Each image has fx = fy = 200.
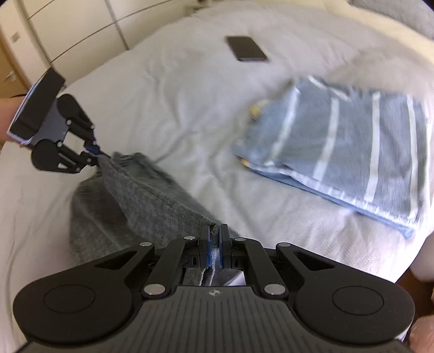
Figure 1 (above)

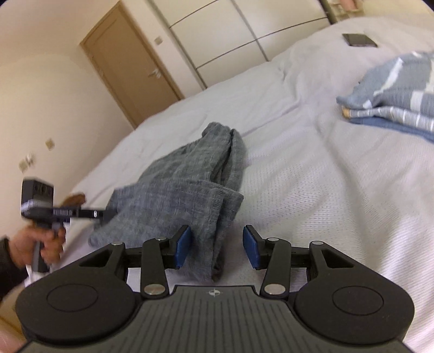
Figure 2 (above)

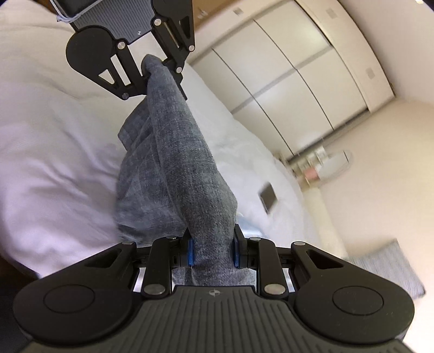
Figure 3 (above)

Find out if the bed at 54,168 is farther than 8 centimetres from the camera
yes
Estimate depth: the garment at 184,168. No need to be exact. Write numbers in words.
twelve centimetres
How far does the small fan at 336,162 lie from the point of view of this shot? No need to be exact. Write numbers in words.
one hundred ninety centimetres
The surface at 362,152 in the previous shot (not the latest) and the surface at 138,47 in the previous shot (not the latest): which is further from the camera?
the surface at 138,47 in the previous shot (not the latest)
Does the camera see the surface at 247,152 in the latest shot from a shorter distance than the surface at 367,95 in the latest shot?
yes
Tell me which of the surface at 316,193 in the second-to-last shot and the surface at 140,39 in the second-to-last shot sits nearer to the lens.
the surface at 316,193 in the second-to-last shot
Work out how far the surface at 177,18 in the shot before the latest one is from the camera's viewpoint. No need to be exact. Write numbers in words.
one hundred sixty-six centimetres
